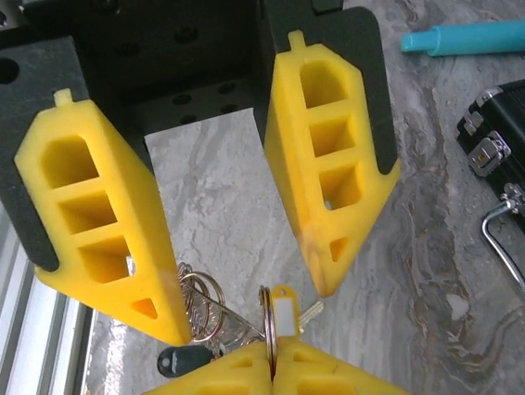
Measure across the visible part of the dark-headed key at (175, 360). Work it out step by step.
True size ≈ 3.7 cm
Edge pixels: (157, 369), (206, 347)
Size in pixels = √((206 − 157)² + (369 − 347)²) = 54 px
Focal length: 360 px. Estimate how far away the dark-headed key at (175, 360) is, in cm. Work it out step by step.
Distance = focal length × true size ÷ size in pixels = 360 × 3.7 ÷ 54 = 24.7 cm
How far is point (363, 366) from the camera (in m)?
0.272
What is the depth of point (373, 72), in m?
0.087
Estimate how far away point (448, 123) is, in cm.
38.7
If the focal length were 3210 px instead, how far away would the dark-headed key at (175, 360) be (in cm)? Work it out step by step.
Distance = focal length × true size ÷ size in pixels = 3210 × 3.7 ÷ 54 = 219.9 cm
